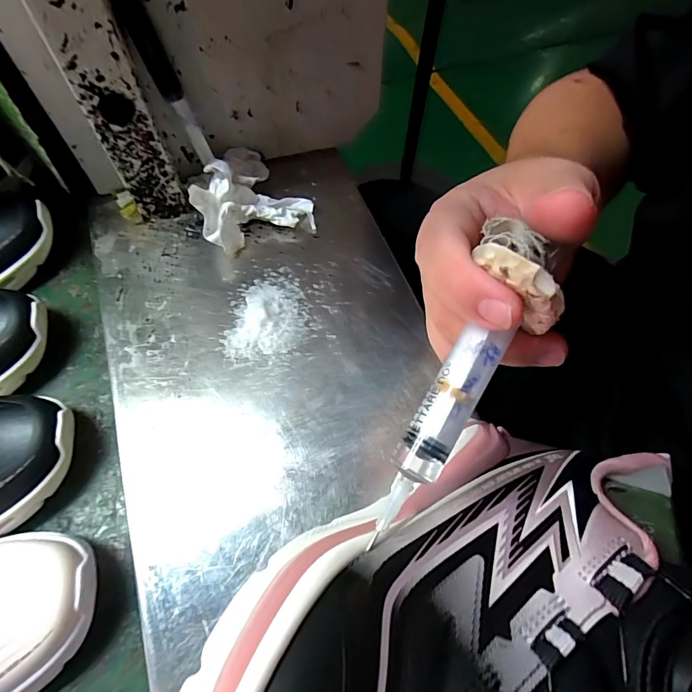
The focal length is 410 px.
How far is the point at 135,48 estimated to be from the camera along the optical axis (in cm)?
28.8

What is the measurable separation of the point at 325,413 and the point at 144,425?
123 millimetres

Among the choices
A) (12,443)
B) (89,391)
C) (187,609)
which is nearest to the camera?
(187,609)

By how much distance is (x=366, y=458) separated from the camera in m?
0.270

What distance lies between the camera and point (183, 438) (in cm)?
27.7

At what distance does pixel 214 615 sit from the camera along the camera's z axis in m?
0.228

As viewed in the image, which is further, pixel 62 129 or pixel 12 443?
pixel 62 129

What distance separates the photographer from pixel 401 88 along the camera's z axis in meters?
1.454

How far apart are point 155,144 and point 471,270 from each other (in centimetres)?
29.1

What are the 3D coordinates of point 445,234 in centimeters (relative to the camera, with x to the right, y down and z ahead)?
(3.5, -3.9, 14.1)

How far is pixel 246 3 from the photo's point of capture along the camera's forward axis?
292 mm

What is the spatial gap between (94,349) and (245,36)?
266 mm

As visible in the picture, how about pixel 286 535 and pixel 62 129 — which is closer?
pixel 286 535

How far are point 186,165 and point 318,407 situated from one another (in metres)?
0.260

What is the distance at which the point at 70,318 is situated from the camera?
0.352m

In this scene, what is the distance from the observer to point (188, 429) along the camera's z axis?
27.9cm

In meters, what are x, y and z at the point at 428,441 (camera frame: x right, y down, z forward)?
(0.027, 0.031, 0.131)

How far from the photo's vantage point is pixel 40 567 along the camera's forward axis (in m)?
0.232

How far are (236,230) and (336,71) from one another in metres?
0.161

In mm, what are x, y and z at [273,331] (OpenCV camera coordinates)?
(-55, -11, 313)

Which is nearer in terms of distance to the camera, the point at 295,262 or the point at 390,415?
the point at 390,415

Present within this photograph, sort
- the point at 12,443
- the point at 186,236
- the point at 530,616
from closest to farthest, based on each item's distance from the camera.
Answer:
the point at 530,616, the point at 12,443, the point at 186,236

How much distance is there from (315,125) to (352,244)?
12.7 centimetres
